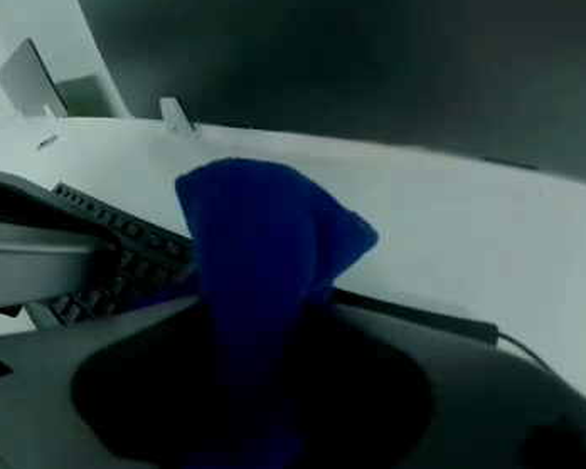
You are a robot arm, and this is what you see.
I'd like the distance from the camera to pixel [42, 57].
[A] 368 mm
[B] 536 mm
[C] 781 mm
Answer: B
For this image, determine the depth of the folded wad located at [256, 261].
[A] 26 mm
[B] 46 mm
[C] 81 mm
[D] 15 mm
Answer: C
Checking: how far is pixel [408, 5] from my camera right now?
[A] 129 mm
[B] 81 mm
[C] 206 mm
[D] 50 mm
Answer: A
What's the distance to pixel [123, 190] from the camera position?
[A] 149 mm
[B] 264 mm
Answer: B
Distance of pixel [216, 224] from the lens?
[A] 38 mm
[B] 83 mm
Answer: B
Quick sanity check: pixel [248, 315] more than 57 mm out from the camera?
[A] No
[B] Yes
Answer: B
Could you check if pixel [330, 187] is closer to the camera than 500 mm?
[A] No
[B] Yes
Answer: B
I'd like the distance from the camera to pixel [209, 49].
[A] 52 mm
[B] 207 mm
[C] 104 mm
Answer: B
